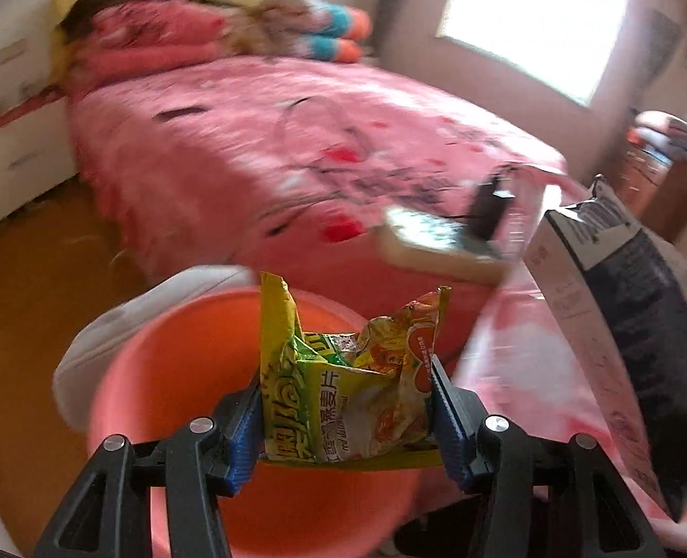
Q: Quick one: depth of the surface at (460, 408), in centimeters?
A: 8.1 cm
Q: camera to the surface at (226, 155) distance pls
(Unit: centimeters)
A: 46.1 cm
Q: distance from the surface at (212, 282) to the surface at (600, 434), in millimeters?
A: 347 mm
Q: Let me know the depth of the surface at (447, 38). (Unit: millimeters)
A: 2055 mm
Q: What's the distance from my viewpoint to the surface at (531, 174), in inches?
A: 16.5 in
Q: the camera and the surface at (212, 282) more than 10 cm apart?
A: yep
